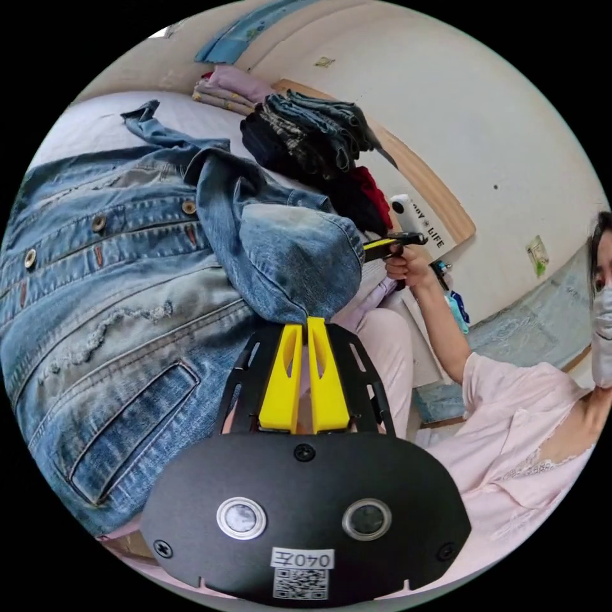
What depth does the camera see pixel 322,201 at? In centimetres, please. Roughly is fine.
46
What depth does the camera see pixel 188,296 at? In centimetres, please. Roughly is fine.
16
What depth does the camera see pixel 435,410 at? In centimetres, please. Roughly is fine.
158
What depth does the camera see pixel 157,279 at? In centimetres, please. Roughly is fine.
15
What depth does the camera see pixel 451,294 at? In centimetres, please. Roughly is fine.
92
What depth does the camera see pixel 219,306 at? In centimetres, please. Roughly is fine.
17
